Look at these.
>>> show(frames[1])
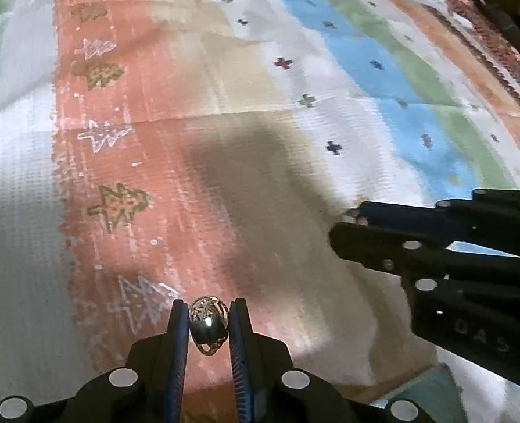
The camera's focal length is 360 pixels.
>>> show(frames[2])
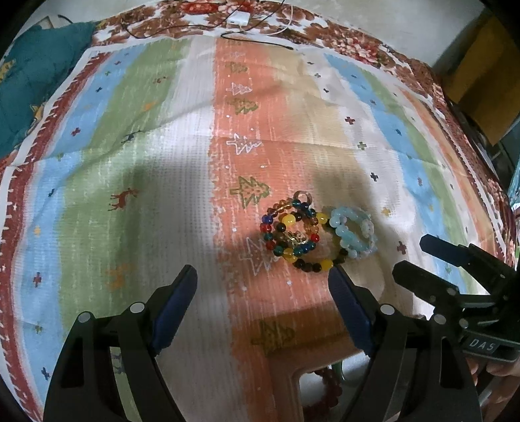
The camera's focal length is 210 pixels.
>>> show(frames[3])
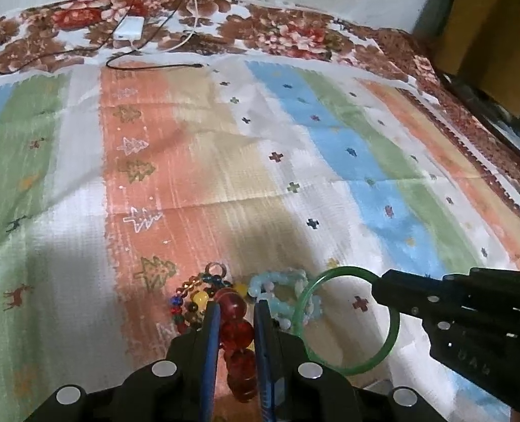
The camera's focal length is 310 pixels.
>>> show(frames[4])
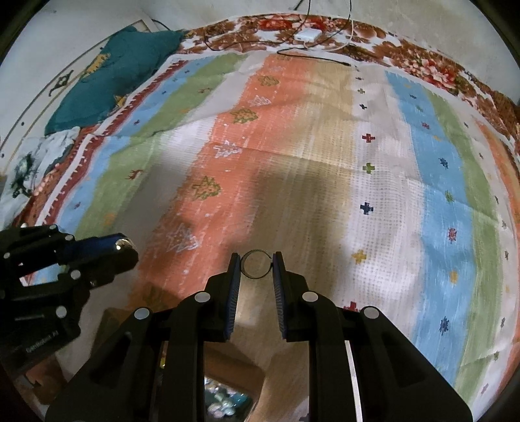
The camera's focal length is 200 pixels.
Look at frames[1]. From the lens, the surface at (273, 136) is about thirty centimetres away.
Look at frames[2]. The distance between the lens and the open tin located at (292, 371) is ten centimetres.
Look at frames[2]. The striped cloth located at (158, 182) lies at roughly twenty centimetres from the camera.
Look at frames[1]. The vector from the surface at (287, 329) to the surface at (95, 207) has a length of fifteen centimetres.
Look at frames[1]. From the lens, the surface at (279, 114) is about thirty-two centimetres away.
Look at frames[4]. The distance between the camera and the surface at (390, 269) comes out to seventeen centimetres.
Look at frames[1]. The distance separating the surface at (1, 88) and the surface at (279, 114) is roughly twenty-six centimetres.
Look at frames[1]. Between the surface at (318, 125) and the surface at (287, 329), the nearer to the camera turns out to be the surface at (287, 329).
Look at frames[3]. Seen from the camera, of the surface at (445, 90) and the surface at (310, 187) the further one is the surface at (445, 90).
